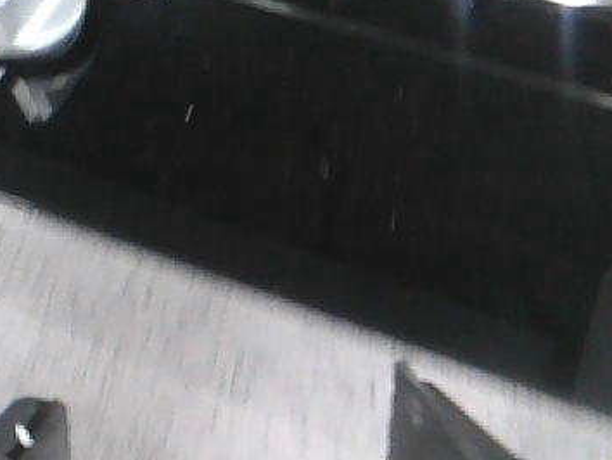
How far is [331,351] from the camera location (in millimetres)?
278

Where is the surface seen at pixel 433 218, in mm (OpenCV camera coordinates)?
(42, -4, 294)

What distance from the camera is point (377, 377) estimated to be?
27.5 cm

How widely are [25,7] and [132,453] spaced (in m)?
0.16

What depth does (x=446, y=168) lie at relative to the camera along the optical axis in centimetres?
30.3

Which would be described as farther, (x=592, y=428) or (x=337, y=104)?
(x=337, y=104)

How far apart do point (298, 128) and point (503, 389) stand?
11.2 cm

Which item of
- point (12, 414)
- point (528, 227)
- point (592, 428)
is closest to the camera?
point (12, 414)

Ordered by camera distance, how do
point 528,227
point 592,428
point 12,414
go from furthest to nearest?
point 528,227, point 592,428, point 12,414

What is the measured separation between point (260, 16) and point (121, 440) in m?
0.17

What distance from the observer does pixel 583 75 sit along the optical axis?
0.32 m

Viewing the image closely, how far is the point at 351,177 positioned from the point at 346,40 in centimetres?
5.9

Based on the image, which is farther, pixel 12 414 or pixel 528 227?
pixel 528 227

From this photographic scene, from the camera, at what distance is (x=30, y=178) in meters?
0.30

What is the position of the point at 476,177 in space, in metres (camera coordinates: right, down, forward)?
(0.058, -0.018, 0.302)

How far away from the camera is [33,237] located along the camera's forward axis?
0.950 ft

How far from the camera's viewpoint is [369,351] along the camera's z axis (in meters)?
0.28

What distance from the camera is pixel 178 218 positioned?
291 millimetres

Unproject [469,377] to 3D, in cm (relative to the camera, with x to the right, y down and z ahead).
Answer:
(5.0, 4.6, 27.5)

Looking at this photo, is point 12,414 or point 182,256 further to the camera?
point 182,256

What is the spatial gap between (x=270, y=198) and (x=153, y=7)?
0.10 m

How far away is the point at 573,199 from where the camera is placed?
0.982 feet

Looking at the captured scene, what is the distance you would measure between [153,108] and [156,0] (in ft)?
0.17
